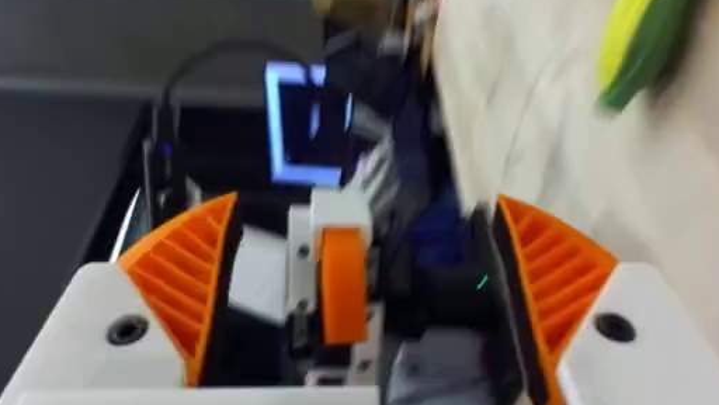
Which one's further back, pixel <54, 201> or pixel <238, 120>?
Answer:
pixel <238, 120>
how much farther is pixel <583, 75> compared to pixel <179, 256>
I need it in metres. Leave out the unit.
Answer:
0.22
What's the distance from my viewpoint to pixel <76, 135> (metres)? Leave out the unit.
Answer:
2.43
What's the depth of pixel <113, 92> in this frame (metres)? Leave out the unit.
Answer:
2.59
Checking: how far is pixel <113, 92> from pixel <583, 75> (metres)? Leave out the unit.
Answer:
2.67
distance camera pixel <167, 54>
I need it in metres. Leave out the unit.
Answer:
2.61
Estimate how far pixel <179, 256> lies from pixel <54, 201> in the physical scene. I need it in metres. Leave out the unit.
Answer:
2.39
